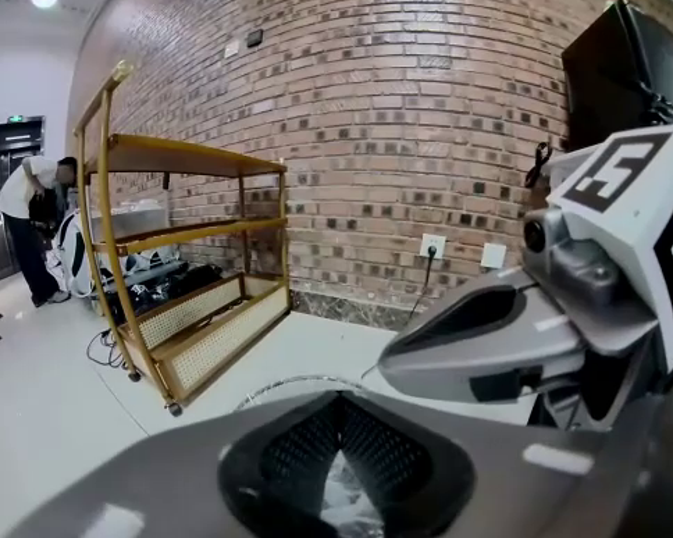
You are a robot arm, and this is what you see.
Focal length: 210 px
Q1. camera to point (x=409, y=191) distance pls
Answer in a sentence.
A1. The camera sees point (x=409, y=191) at a depth of 29.4 inches.

Q2. Taking depth into account, what's the distance between point (x=409, y=191) and point (x=377, y=328)? Answer in a sentence.
A2. distance from point (x=409, y=191) to point (x=377, y=328) is roughly 23.2 inches

Q3. Need depth of point (x=187, y=263) from the camera. Answer in a sentence.
A3. Relative to the camera, point (x=187, y=263) sits at a depth of 48.3 inches.

Q4. Need depth of point (x=264, y=273) from the camera. Answer in a sentence.
A4. Looking through the camera, point (x=264, y=273) is about 41.0 inches away.

Q5. Is it point (x=377, y=328) or point (x=205, y=399) that's closer to the camera? Answer in a sentence.
A5. In this photo, of point (x=377, y=328) and point (x=205, y=399), the one closer to the camera is point (x=205, y=399).

Q6. Work out how far point (x=519, y=205) is from the camera's viewpoint. Answer in a sentence.
A6. Along the camera's viewing axis, point (x=519, y=205) is 24.7 inches out.

